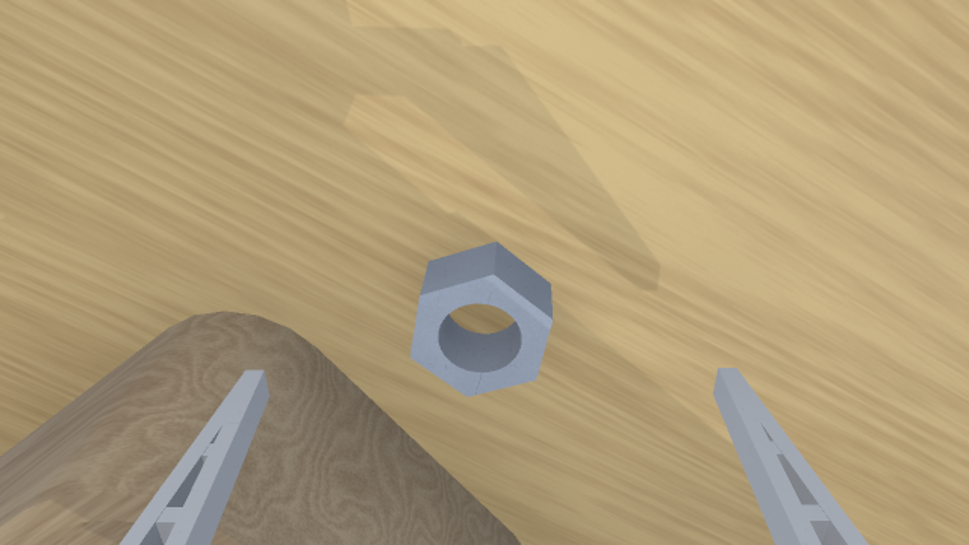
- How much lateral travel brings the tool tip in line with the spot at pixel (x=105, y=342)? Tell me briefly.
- Maybe 10.9 cm left.
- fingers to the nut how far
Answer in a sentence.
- I'd put it at 2.2 cm.
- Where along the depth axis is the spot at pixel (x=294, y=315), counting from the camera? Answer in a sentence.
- Its depth is about 19.0 cm.
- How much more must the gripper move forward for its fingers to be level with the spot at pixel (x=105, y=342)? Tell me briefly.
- About 3.4 cm.
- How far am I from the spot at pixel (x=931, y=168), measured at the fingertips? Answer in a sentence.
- The fingertips are 11.2 cm from the spot at pixel (x=931, y=168).
